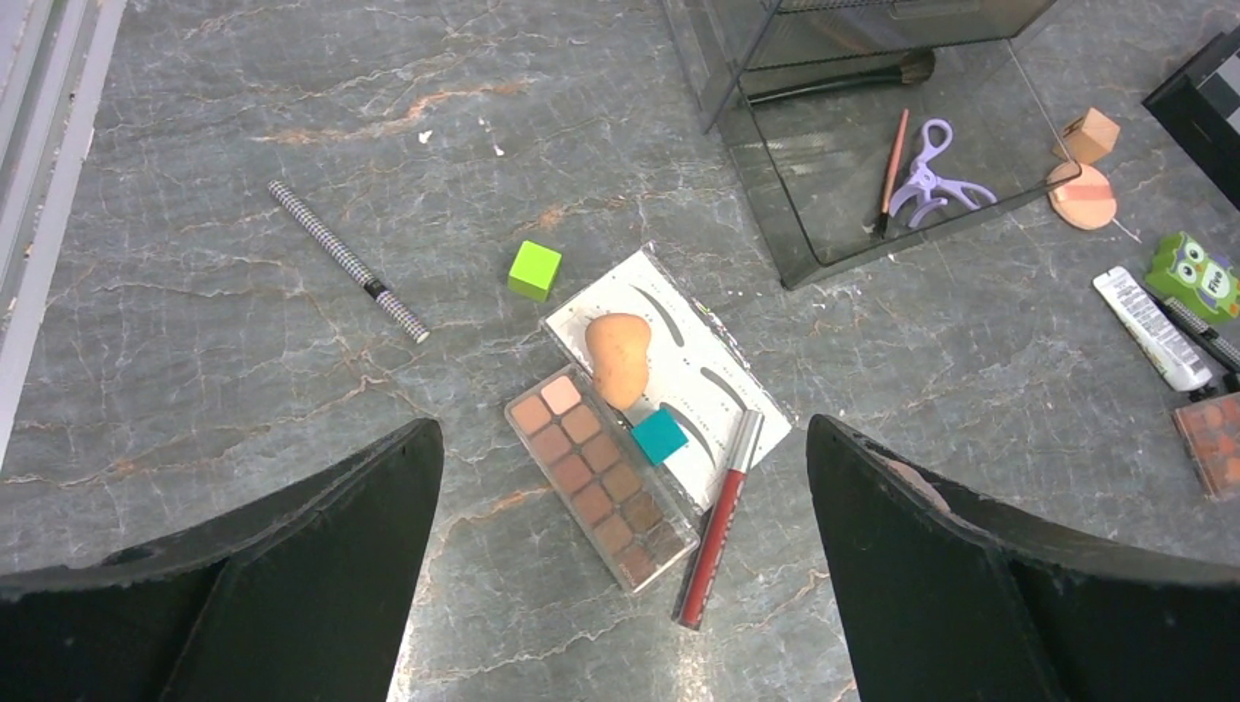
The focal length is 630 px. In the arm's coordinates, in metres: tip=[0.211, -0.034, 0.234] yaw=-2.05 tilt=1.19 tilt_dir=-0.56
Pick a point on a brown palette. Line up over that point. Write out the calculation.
Brown palette: pixel (579, 445)
Where the gripper would land: (546, 500)
Gap right in the picture ≈ 0.018 m
Gap up in the picture ≈ 0.032 m
Picture right, in the arm's axes = (cos(yaw), sin(yaw)) = (cos(-2.05), sin(-2.05)) = (-0.461, -0.887)
Picture up, in the arm's axes = (-sin(yaw), cos(yaw)) = (0.887, -0.461)
Move = gap right * picture right + gap up * picture up = 0.018 * (-0.461, -0.887) + 0.032 * (0.887, -0.461) = (0.020, -0.031) m
Target = tip + move = (0.211, -0.034) + (0.020, -0.031) = (0.231, -0.065) m
Length of the move = sqrt(0.020^2 + (-0.031)^2) = 0.037 m
Lined up to begin with (within 0.02 m)? 0.037 >= 0.02, so no
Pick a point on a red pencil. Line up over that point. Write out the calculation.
Red pencil: pixel (737, 461)
Where the gripper would land: (546, 500)
Gap right in the picture ≈ 0.114 m
Gap up in the picture ≈ 0.024 m
Picture right, in the arm's axes = (cos(yaw), sin(yaw)) = (cos(-2.05), sin(-2.05)) = (-0.461, -0.887)
Picture up, in the arm's axes = (-sin(yaw), cos(yaw)) = (0.887, -0.461)
Move = gap right * picture right + gap up * picture up = 0.114 * (-0.461, -0.887) + 0.024 * (0.887, -0.461) = (-0.031, -0.112) m
Target = tip + move = (0.211, -0.034) + (-0.031, -0.112) = (0.180, -0.146) m
Length of the move = sqrt((-0.031)^2 + (-0.112)^2) = 0.116 m
Lined up to begin with (within 0.02 m)? 0.116 >= 0.02, so no
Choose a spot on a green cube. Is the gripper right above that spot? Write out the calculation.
Green cube: pixel (531, 277)
Where the gripper would land: (546, 500)
Gap right in the picture ≈ -0.015 m
Gap up in the picture ≈ 0.126 m
Picture right, in the arm's axes = (cos(yaw), sin(yaw)) = (cos(-2.05), sin(-2.05)) = (-0.461, -0.887)
Picture up, in the arm's axes = (-sin(yaw), cos(yaw)) = (0.887, -0.461)
Move = gap right * picture right + gap up * picture up = -0.015 * (-0.461, -0.887) + 0.126 * (0.887, -0.461) = (0.119, -0.045) m
Target = tip + move = (0.211, -0.034) + (0.119, -0.045) = (0.330, -0.079) m
Length of the move = sqrt(0.119^2 + (-0.045)^2) = 0.127 m
Lined up (within 0.02 m)? 0.127 >= 0.02, so no
